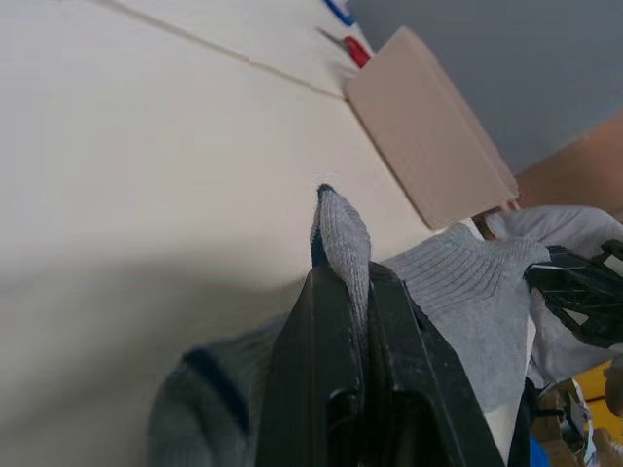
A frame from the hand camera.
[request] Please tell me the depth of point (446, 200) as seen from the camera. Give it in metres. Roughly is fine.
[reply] 0.47 metres
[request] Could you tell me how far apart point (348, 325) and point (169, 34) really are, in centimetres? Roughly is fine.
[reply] 27 centimetres
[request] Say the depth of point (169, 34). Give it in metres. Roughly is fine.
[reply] 0.26 metres
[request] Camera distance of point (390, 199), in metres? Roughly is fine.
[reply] 0.45 metres
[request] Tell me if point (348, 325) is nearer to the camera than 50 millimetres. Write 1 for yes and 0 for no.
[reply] 0
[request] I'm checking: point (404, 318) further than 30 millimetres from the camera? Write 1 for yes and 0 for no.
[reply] 1
